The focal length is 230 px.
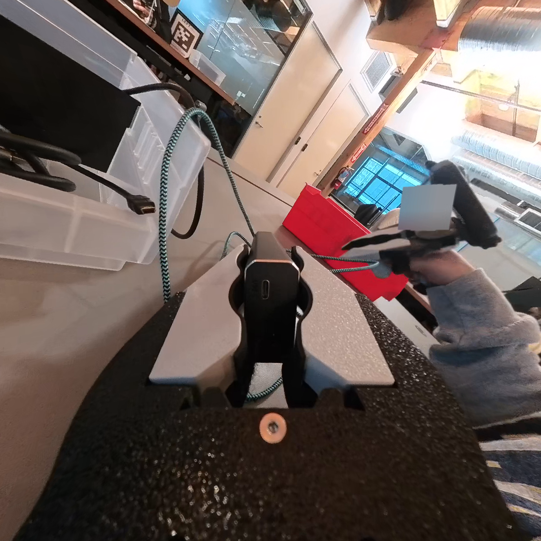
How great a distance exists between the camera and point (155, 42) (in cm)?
125.4

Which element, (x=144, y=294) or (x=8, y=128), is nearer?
(x=144, y=294)

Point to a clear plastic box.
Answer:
(88,219)

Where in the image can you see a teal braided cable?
(164, 204)

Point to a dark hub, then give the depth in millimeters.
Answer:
(270, 292), 97 millimeters

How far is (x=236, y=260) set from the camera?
11.4cm

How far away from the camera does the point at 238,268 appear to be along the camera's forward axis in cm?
10.9

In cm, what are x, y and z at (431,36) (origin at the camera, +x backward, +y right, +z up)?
(-296.0, 210.4, 304.8)

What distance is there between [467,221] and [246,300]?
33.0 cm

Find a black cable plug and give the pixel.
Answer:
(143, 204)

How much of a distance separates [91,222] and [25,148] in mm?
41

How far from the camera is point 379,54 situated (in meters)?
3.93

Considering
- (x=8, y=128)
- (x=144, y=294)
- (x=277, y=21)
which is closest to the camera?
(x=144, y=294)

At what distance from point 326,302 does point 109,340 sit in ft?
0.37

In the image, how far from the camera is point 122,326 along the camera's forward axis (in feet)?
0.42

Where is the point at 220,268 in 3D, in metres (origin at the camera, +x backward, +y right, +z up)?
(-0.109, -0.024, 0.001)

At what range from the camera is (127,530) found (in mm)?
37

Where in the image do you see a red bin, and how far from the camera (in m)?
(328,234), 0.481 m

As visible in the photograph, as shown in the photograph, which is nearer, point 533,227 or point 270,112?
point 270,112

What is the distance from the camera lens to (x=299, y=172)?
16.388ft

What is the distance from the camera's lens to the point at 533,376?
0.869ft

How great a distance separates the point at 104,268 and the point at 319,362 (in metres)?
0.14
